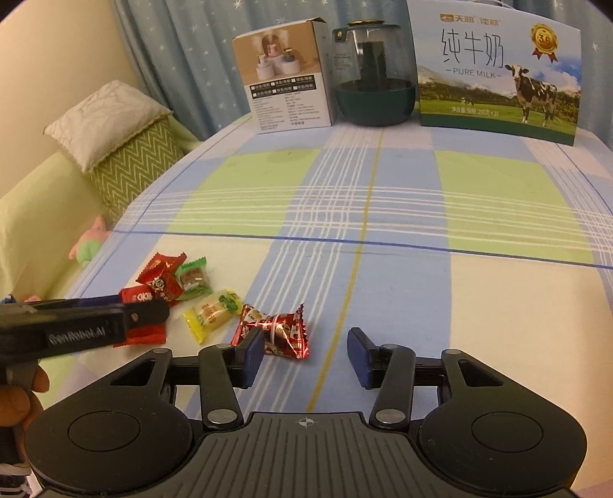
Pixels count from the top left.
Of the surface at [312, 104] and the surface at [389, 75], the surface at [312, 104] is lower.
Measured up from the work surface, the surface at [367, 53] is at eleven centimetres.
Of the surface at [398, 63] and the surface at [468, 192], the surface at [468, 192] is lower.
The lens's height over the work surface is sixteen centimetres.
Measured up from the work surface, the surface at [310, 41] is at fourteen centimetres.
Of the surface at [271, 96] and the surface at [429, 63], the surface at [271, 96] is lower.
